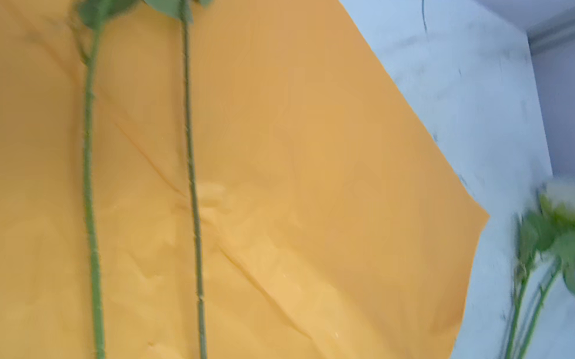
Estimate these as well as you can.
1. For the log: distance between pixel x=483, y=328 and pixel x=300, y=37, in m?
0.346 metres
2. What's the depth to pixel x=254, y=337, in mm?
286 millimetres
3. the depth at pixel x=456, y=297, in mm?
451 millimetres
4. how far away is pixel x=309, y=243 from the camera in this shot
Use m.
0.337 metres
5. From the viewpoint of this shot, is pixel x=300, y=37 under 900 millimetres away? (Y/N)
Y
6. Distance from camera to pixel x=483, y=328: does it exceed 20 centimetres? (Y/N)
Y
